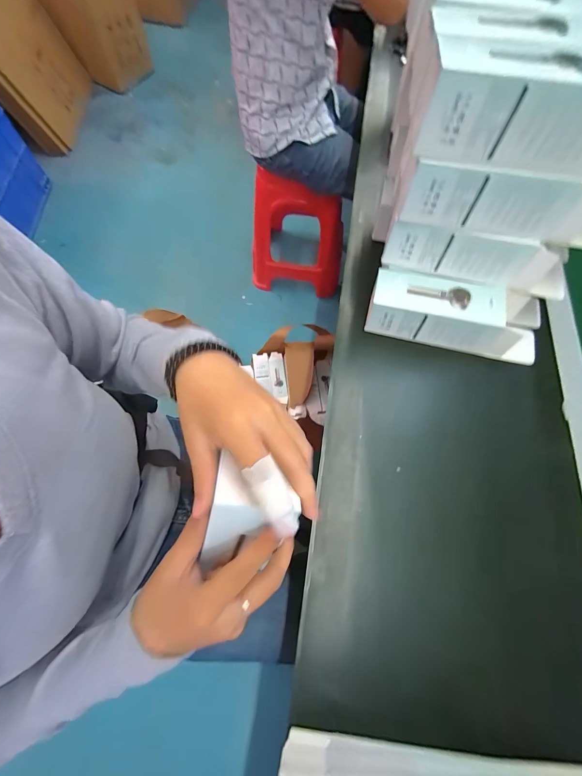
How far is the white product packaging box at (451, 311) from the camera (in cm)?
39.4
